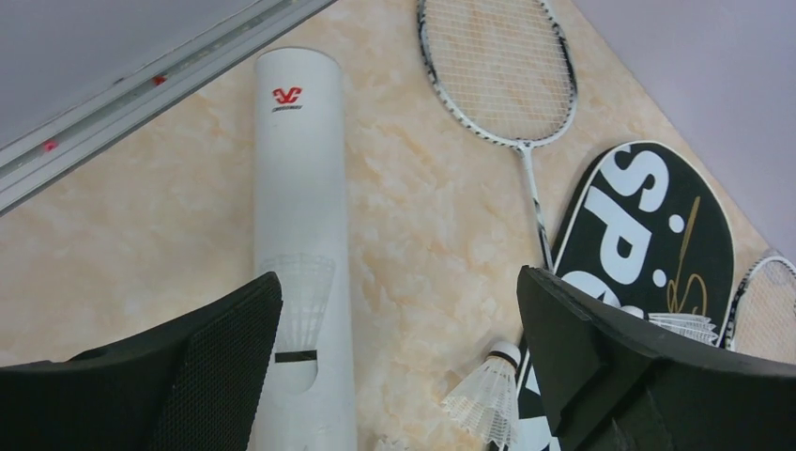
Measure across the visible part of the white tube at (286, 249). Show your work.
Actual size ≈ 6.0 cm
Opposite edges: (254, 249), (346, 249)
Size in the image = 346 − 254 = 92 px
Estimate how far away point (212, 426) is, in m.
0.090
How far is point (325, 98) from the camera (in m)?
0.292
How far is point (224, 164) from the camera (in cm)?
31.0
